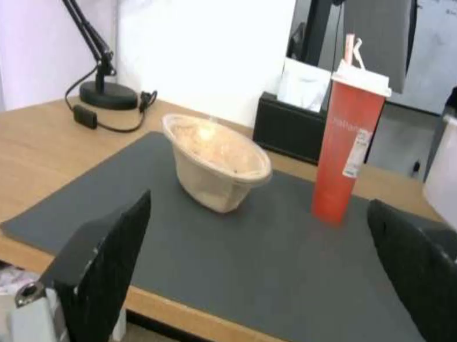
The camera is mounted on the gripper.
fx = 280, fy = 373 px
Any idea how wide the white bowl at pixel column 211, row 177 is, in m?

Best guess: 0.153 metres.

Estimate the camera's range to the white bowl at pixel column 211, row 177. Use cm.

Estimated at 37.8 centimetres.

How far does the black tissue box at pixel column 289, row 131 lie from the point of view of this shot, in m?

Roughly 0.703 metres.

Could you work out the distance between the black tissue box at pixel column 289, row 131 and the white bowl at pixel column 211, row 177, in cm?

My estimate is 38.3 centimetres.

